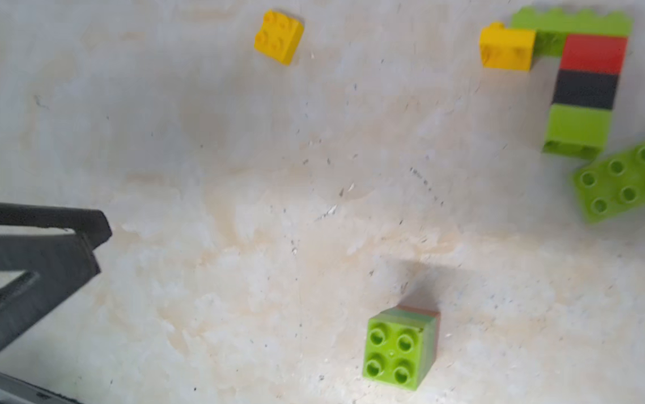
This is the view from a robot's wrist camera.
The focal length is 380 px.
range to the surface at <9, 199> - 46.9 cm
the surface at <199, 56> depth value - 36.6 cm
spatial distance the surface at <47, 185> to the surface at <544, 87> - 46.9 cm
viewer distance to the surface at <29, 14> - 48.0 cm
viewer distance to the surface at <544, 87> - 22.8 cm
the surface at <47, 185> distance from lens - 44.3 cm
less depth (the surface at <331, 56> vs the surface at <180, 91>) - the surface at <331, 56>
